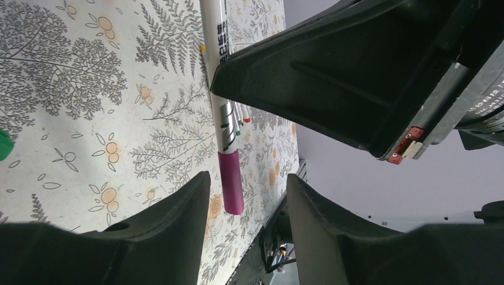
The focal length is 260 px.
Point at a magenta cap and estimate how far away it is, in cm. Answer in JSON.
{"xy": [228, 160], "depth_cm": 13.1}
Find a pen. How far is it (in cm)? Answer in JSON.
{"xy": [216, 15], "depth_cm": 10.0}
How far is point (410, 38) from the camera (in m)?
0.106
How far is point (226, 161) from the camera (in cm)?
13.1
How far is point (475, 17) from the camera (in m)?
0.098
